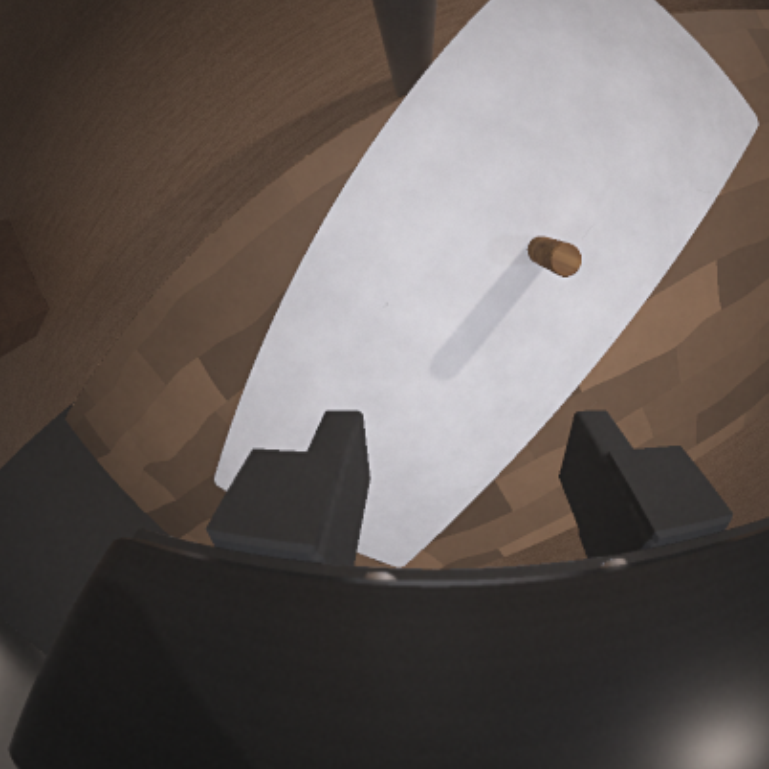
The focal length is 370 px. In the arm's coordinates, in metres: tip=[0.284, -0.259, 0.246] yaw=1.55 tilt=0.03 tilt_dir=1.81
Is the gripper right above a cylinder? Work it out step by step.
Cylinder: at (555, 255)
Spot straight below the gripper: (437, 283)
Error right in the picture ≈ 0.074 m
Error up in the picture ≈ 0.034 m
Picture right, in the arm's axes = (cos(yaw), sin(yaw)) = (cos(1.55), sin(1.55)) = (0.021, 1.000)
Picture up, in the arm's axes = (-sin(yaw), cos(yaw)) = (-1.000, 0.021)
Move = error right * picture right + error up * picture up = 0.074 * (0.021, 1.000) + 0.034 * (-1.000, 0.021) = (-0.032, 0.075) m
Target = tip + move = (0.284, -0.259) + (-0.032, 0.075) = (0.252, -0.184) m
Distance to move = sqrt((-0.032)^2 + 0.075^2) = 0.082 m
Lined up (within 0.02 m)? 0.082 >= 0.02, so no
